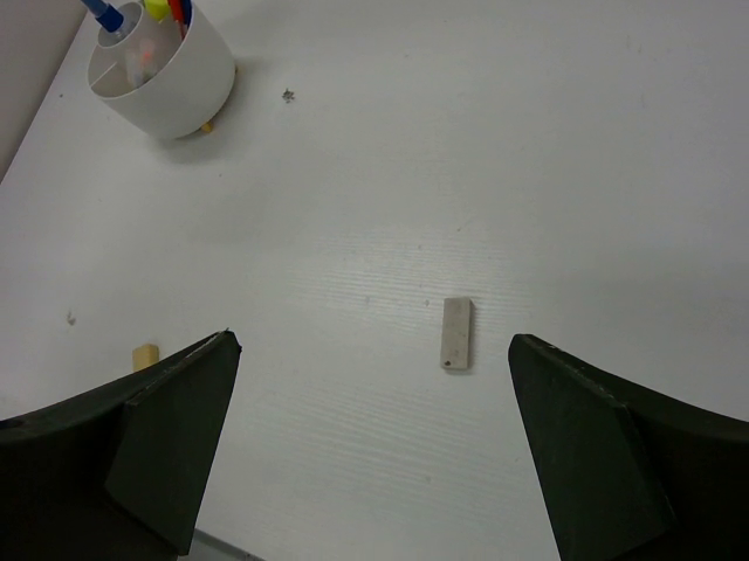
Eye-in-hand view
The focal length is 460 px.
Does a 40mm opening suffice to grasp the stick across its width? Yep.
What's the depth to the bowl? Answer in millimetres. About 474mm from the camera.
Need the stick's length. Answer in millimetres. I'd say 56mm.
Tell me the distance from the viewpoint to the stick. Answer in millimetres. Roughly 346mm.
